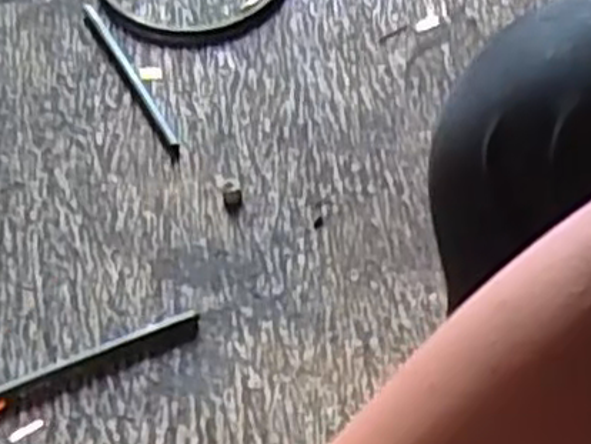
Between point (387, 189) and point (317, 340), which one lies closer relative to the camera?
point (317, 340)

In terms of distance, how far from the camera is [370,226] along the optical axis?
873 mm

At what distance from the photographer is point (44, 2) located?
109.8 cm

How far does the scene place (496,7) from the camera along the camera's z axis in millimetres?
1049

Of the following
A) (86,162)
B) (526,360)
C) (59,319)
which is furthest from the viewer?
(86,162)

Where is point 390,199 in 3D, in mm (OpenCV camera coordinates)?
(89, -21, 889)

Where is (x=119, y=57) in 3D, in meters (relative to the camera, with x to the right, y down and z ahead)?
(-0.188, -0.176, 1.035)

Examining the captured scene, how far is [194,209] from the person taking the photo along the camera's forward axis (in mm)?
903

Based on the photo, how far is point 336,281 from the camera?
33.10 inches

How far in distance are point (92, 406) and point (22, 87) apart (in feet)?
1.295

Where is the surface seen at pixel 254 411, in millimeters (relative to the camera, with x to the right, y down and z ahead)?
(-33, 153, 766)

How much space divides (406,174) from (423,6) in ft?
0.834

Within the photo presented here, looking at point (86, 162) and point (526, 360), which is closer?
point (526, 360)

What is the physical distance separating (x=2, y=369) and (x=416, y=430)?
60.5cm

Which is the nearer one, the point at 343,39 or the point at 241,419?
the point at 241,419

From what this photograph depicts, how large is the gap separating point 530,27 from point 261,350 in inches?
20.34

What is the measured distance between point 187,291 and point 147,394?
103 millimetres

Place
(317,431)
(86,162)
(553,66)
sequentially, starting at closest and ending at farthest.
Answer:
(553,66), (317,431), (86,162)

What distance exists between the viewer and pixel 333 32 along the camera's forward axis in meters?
1.038

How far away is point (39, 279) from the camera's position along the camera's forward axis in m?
0.861

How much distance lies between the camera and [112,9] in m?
1.076

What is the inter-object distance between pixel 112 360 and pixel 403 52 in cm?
44.9

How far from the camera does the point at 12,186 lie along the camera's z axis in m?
0.935
